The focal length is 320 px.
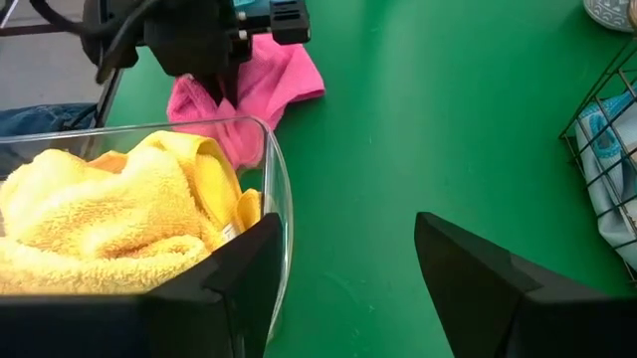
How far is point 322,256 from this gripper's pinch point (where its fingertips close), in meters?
0.177

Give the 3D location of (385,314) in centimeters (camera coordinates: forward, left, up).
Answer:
(25.5, -5.4, -10.6)

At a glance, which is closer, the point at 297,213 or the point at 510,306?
the point at 510,306

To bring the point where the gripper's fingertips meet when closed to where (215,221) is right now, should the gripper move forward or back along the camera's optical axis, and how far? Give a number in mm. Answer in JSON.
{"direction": "forward", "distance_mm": 79}

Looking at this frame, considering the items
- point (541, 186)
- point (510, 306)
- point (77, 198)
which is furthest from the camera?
point (541, 186)

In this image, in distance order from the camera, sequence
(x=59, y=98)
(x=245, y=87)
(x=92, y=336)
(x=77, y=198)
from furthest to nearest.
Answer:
(x=59, y=98) > (x=245, y=87) > (x=77, y=198) > (x=92, y=336)

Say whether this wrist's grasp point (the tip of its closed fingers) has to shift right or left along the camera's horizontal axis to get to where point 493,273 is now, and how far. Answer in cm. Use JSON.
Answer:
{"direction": "right", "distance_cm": 2.5}

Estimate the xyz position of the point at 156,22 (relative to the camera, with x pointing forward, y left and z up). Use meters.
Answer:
(0.223, 0.111, 0.109)

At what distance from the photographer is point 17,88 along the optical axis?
152.0 centimetres

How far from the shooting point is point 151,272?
152 millimetres

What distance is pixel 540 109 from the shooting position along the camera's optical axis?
0.315m

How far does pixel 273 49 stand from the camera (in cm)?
34.4

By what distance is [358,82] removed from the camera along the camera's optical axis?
355 millimetres

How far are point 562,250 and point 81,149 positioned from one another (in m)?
0.383

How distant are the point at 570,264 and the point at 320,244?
20.1cm

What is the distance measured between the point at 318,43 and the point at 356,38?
0.152 feet

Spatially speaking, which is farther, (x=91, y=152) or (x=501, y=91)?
(x=501, y=91)

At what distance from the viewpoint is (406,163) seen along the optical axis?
308 mm

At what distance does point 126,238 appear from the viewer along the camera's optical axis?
0.156 metres

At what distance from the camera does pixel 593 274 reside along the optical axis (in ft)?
0.823

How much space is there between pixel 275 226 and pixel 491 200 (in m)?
0.251

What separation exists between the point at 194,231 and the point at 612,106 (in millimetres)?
324

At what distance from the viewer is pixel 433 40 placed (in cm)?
36.9

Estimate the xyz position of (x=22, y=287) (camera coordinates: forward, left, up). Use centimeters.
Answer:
(14.9, 13.6, -5.0)

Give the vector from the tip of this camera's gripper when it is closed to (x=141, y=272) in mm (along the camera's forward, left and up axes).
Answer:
(42, 93, -25)

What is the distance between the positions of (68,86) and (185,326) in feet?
6.203

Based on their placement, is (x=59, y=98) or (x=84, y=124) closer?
(x=84, y=124)
